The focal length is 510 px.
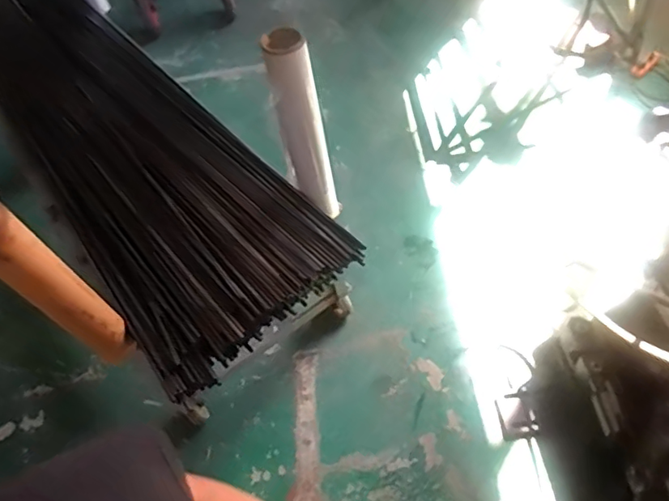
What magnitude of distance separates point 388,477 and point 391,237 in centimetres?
88.7

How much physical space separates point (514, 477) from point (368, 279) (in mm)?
817

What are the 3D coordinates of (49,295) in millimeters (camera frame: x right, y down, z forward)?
(-524, 83, 986)

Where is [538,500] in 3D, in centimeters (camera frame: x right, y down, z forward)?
(57.7, 70.8, 141.4)

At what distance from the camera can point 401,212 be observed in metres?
2.094

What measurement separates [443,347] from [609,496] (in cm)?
64.8

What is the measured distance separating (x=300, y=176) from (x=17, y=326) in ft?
5.104

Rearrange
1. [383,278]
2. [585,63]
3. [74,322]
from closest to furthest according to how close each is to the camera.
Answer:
[74,322]
[383,278]
[585,63]

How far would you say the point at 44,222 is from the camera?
1.605 m

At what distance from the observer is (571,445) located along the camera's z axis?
140.1 cm

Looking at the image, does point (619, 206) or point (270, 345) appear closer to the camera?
point (270, 345)

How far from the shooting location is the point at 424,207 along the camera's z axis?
6.953 ft

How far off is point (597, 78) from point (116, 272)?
7.634 ft

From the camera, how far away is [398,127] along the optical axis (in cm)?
241.9

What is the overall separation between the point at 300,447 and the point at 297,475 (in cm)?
8.4

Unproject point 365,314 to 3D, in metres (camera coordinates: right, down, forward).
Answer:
(0.115, 0.230, 1.834)

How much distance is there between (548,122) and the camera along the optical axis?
238.4 cm

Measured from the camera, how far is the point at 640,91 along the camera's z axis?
2.375 metres

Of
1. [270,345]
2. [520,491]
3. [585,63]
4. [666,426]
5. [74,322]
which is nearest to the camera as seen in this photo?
[74,322]

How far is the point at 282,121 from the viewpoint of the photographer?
1.108 metres

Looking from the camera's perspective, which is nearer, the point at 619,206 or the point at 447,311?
the point at 447,311

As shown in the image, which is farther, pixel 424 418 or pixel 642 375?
pixel 424 418

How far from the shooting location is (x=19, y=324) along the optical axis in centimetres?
214.7
